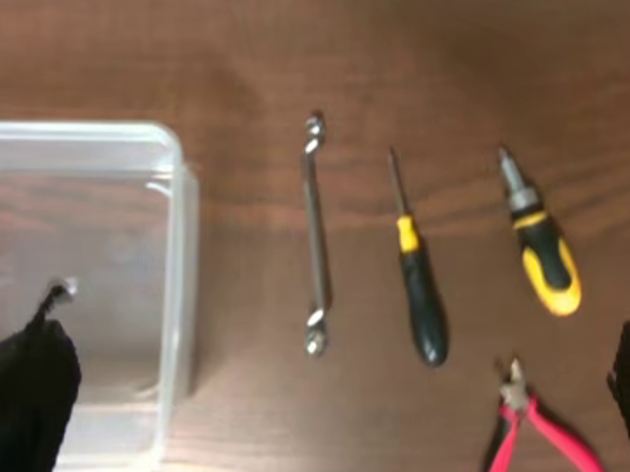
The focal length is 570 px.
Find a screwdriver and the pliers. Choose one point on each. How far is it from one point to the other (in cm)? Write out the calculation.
Screwdriver: pixel (547, 259), depth ≈ 37.5 cm
Pliers: pixel (516, 401), depth ≈ 37.7 cm
Offset in the image plane ≈ 9.8 cm
Depth offset = 37.7 - 37.5 = 0.2 cm
Straight-line distance = √(offset in the image plane² + depth offset²) = √(9.8² + 0.2²) = 9.8 cm
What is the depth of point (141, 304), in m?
0.391
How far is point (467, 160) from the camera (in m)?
0.416
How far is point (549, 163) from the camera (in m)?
0.416
